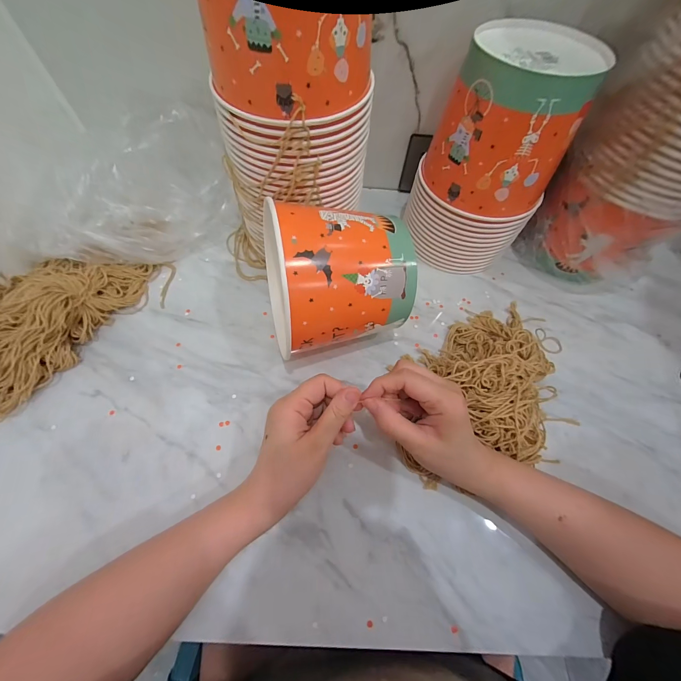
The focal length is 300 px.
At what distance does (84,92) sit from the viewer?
44.8 centimetres

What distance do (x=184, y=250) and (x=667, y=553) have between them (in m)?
0.61

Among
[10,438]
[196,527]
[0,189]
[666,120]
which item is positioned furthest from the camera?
[0,189]

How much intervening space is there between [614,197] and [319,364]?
0.38 meters

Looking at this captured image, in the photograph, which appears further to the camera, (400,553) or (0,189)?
(0,189)

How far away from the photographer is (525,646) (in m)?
0.26

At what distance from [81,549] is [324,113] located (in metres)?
0.46

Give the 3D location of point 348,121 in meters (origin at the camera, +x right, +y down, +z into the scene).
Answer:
(0.007, -0.209, 0.286)

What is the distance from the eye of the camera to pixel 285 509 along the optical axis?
24.1 centimetres

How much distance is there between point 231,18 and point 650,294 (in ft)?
2.02

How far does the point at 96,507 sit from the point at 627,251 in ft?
2.14

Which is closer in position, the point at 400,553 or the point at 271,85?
the point at 271,85

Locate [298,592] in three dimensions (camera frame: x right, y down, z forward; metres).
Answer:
(-0.038, 0.228, 0.272)

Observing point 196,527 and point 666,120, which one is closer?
point 196,527

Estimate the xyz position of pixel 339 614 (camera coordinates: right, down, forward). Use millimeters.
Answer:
(-1, 243, 266)

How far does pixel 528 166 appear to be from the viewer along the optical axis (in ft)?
1.04

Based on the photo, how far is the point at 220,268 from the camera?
0.43 m

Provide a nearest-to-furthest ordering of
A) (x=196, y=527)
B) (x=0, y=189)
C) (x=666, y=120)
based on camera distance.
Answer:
(x=196, y=527) < (x=666, y=120) < (x=0, y=189)

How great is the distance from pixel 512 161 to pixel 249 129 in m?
0.27

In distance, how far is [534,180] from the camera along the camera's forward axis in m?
0.33

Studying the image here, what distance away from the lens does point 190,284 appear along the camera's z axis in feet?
1.38

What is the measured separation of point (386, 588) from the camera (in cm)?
27.6

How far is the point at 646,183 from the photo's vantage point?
0.31 m
